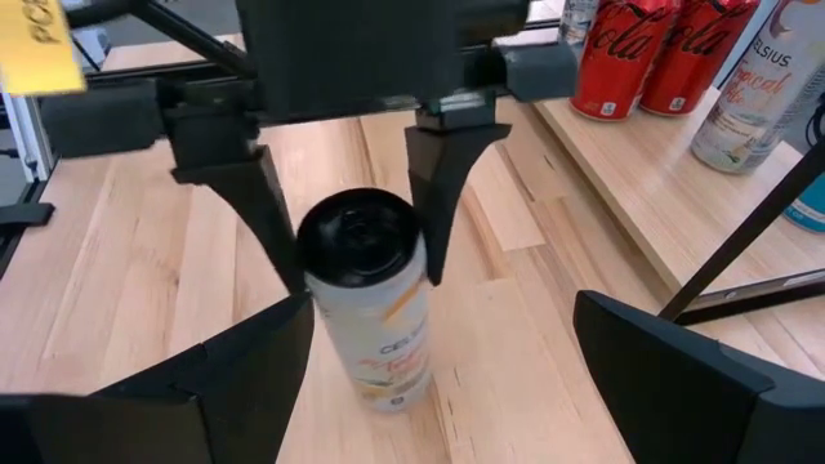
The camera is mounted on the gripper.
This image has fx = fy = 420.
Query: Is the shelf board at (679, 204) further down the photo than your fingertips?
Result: No.
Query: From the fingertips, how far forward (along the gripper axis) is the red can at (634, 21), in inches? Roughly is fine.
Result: 11 inches in the pointing direction.
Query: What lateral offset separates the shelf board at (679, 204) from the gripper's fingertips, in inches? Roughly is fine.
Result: Something like 8 inches right.
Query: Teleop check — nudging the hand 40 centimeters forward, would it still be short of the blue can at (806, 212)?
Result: no
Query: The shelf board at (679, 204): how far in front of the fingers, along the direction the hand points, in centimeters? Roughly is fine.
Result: About 23 centimeters.
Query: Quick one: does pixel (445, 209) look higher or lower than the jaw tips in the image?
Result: In the image, pixel (445, 209) appears higher than the jaw tips.
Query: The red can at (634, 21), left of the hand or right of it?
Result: From what I can see, right.
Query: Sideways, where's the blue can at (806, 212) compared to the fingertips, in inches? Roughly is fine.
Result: Just about 12 inches right.
